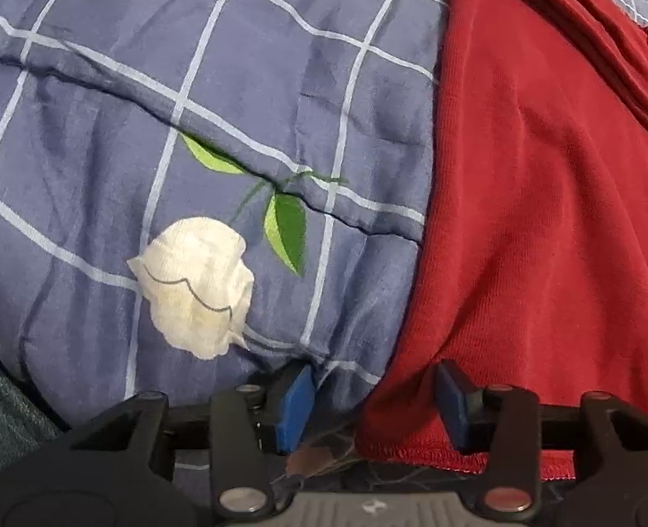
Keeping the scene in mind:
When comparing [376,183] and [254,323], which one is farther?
[376,183]

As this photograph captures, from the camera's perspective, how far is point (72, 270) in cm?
12.0

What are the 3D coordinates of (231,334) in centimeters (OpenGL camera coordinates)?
(-2.9, -2.2, -13.8)

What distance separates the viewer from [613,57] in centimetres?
27.3

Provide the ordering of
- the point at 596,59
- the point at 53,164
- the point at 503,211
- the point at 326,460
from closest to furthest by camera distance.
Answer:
the point at 53,164
the point at 326,460
the point at 503,211
the point at 596,59

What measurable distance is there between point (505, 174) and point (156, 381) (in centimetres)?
16.6

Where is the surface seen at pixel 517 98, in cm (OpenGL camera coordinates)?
(9.8, 8.6, -20.6)

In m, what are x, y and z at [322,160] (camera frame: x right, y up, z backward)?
(-0.001, 0.040, -0.170)

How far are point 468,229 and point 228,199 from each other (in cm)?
9.5

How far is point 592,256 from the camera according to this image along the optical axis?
0.639ft

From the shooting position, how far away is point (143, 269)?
12.8cm

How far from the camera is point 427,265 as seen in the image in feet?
0.54

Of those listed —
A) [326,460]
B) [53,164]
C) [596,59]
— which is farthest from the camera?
[596,59]

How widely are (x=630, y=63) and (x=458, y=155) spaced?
0.930 ft

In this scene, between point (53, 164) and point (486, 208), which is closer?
point (53, 164)

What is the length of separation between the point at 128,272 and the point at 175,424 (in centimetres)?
5.5

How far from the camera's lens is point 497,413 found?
3.64 inches

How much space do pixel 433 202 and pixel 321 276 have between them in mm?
55

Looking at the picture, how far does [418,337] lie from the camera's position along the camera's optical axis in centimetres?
15.8

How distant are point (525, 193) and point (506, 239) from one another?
3.0 cm

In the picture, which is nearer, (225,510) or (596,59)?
(225,510)

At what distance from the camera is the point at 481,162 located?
0.607ft

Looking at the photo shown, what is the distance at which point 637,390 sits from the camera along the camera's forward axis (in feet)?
0.59
